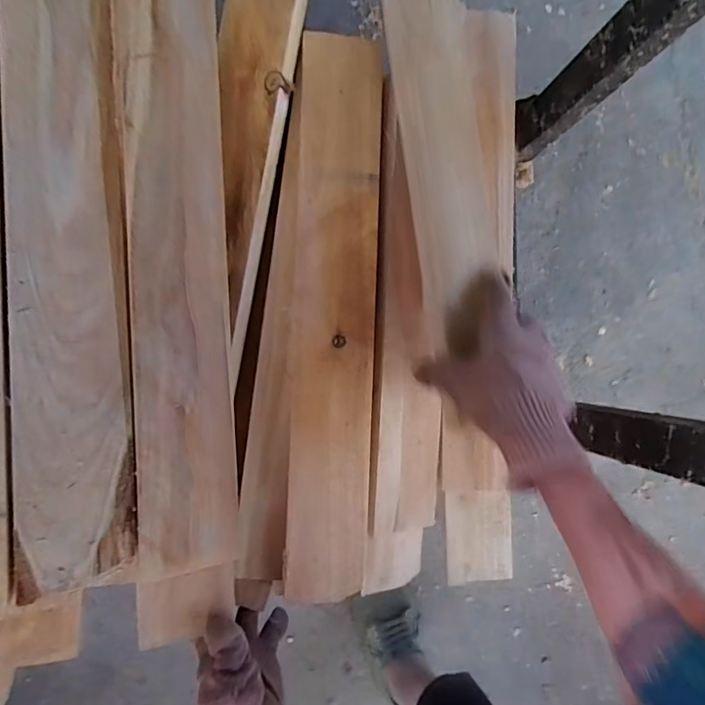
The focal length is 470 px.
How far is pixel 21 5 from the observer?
1.121ft

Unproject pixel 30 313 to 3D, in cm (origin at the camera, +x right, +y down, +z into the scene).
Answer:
(-22.0, -2.7, 32.3)

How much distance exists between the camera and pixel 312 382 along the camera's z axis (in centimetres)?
41.9

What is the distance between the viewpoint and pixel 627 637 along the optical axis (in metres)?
0.26

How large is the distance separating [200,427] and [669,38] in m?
0.46

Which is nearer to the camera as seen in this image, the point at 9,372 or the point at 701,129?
the point at 9,372

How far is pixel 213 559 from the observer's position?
0.38 metres

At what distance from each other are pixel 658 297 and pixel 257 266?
2.250 feet

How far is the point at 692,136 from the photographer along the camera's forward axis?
2.611 feet

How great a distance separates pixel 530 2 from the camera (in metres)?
0.75

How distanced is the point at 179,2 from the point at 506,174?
332 mm

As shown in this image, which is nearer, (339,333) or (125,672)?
(339,333)

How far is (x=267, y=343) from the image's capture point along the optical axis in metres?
0.43

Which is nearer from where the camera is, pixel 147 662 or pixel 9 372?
pixel 9 372

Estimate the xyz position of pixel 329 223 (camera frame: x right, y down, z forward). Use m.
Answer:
(-0.021, -0.116, 0.423)

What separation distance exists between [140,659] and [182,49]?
0.74 metres

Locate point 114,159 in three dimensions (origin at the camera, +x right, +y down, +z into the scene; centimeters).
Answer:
(-18.5, -15.0, 36.7)

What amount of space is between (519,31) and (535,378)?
26.42 inches

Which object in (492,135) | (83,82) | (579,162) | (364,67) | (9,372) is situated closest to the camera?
(9,372)

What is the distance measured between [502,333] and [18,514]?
361 mm

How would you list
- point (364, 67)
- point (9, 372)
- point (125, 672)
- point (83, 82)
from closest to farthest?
point (9, 372)
point (83, 82)
point (364, 67)
point (125, 672)

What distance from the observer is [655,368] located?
77.9cm

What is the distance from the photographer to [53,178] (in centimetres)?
34.2
